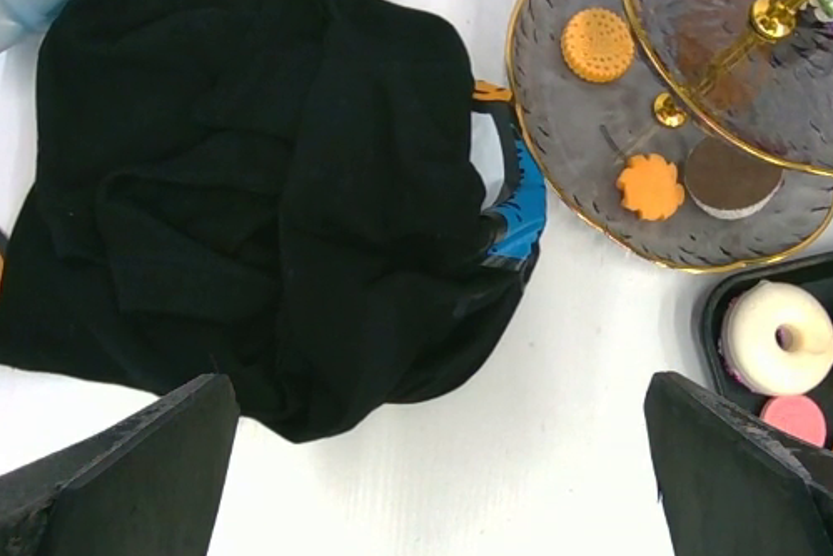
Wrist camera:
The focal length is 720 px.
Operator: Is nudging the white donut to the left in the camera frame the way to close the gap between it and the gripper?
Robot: yes
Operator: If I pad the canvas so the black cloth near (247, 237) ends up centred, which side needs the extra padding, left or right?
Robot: left
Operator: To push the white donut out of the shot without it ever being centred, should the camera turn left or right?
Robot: left
